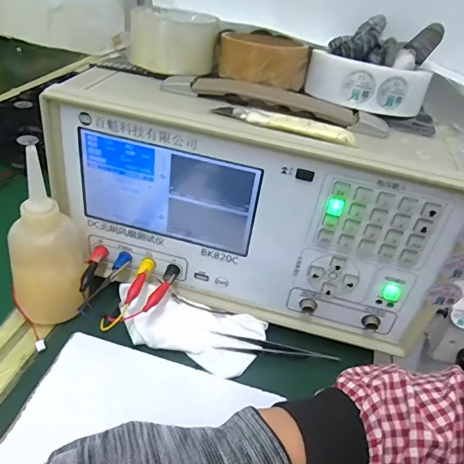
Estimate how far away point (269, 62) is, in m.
0.384
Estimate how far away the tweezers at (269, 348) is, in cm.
39.6
